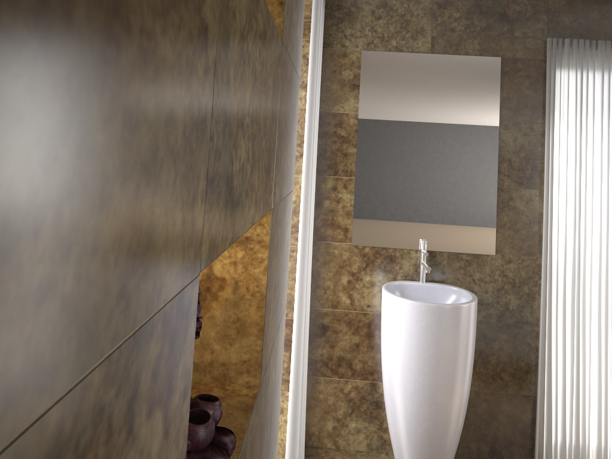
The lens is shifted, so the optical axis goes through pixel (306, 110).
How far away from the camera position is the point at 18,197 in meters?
0.20

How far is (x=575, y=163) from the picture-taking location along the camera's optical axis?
275cm

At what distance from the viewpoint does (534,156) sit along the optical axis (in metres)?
2.81

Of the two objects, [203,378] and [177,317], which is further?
[203,378]

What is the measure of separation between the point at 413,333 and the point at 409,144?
0.96 meters

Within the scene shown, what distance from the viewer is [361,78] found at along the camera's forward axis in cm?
288

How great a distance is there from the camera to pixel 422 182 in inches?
111

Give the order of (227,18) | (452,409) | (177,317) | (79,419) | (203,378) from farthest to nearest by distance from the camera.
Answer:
(452,409)
(203,378)
(227,18)
(177,317)
(79,419)

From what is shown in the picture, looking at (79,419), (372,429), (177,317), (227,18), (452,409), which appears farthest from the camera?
(372,429)

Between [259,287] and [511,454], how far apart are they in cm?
245

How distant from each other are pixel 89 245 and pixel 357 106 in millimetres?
2649

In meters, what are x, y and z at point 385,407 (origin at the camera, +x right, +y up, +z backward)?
(0.39, -1.45, -2.52)

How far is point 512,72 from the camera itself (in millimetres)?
2851

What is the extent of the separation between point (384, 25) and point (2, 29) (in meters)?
2.82

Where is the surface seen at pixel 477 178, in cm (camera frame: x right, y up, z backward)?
(93, -37, -280)

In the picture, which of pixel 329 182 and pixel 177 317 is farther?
pixel 329 182

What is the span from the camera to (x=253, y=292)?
3.49 feet

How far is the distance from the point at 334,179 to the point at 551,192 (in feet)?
3.77

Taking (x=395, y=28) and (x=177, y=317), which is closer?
(x=177, y=317)

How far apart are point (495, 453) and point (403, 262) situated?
3.52 feet

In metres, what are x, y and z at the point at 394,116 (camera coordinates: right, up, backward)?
(0.49, -0.03, -2.86)

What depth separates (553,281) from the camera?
2.73 metres

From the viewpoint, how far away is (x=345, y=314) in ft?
9.15
